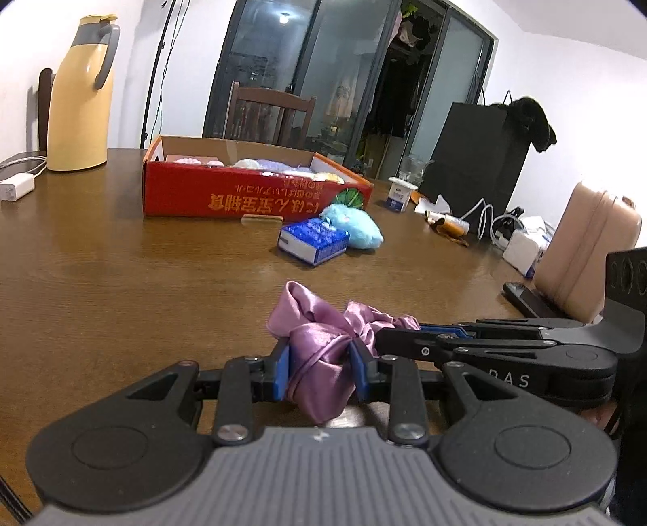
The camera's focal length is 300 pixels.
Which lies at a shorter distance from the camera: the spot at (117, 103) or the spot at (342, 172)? the spot at (342, 172)
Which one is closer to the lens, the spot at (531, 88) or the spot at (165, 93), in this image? the spot at (165, 93)
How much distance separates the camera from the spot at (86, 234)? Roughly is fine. 0.26 m
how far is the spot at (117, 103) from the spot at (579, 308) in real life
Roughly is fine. 2.19 m
